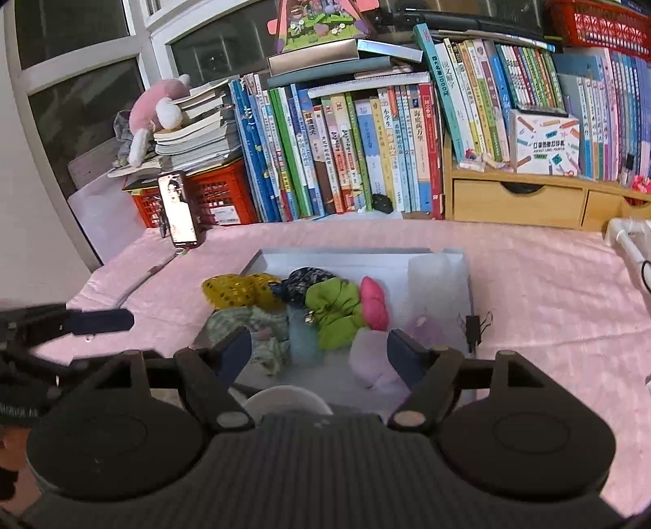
**Question:** At which pixel can you see the black binder clip, and how far away, in cm?
**Answer:** (474,326), 27 cm

**Question:** Estimate the camera's range to pixel (171,118). No need to be exact.
**Answer:** About 51 cm

**Question:** distance from camera to pixel (377,102)? No need to be exact.
**Answer:** About 45 cm

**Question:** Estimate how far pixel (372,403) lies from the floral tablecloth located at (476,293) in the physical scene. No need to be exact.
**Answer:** I can't tell, because I don't see any floral tablecloth.

